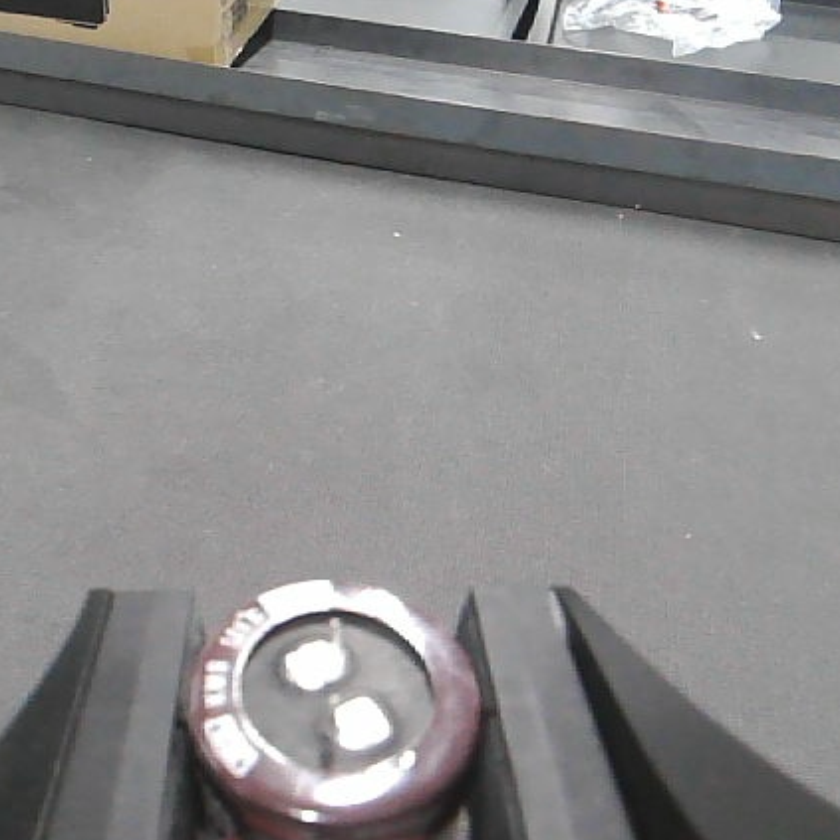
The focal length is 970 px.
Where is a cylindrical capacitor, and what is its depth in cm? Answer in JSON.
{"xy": [332, 703], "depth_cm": 9.7}
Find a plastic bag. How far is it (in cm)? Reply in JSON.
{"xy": [632, 4], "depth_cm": 146.5}
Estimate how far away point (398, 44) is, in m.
1.188
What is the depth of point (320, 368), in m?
0.724
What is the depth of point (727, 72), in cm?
115.4
